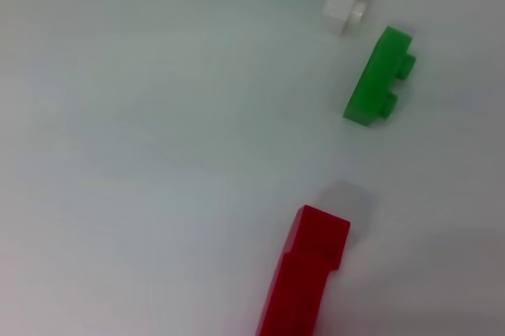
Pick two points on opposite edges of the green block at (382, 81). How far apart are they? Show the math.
Real span ≈ 3.5 cm
Edges: (362, 124), (405, 33)
Span in the image = √((405 - 362)² + (124 - 33)²) = 101 px
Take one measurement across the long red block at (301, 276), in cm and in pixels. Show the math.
Real span ≈ 1.6 cm
Edges: (276, 268), (324, 285)
Span in the image = √((324 - 276)² + (285 - 268)²) = 51 px
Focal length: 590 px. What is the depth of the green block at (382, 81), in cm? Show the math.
Distance from the camera = focal length × real span / span in the image = 590 × 3.5 / 101 = 20.4 cm
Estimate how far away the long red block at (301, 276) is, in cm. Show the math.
Distance from the camera = focal length × real span / span in the image = 590 × 1.6 / 51 = 18.5 cm
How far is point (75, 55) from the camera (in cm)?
22.6
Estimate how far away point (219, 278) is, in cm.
20.1
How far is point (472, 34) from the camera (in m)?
0.219
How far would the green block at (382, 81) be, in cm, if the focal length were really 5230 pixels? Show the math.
Distance from the camera = focal length × real span / span in the image = 5230 × 3.5 / 101 = 181.2 cm
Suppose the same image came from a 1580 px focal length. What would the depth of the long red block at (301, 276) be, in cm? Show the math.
Distance from the camera = focal length × real span / span in the image = 1580 × 1.6 / 51 = 49.6 cm
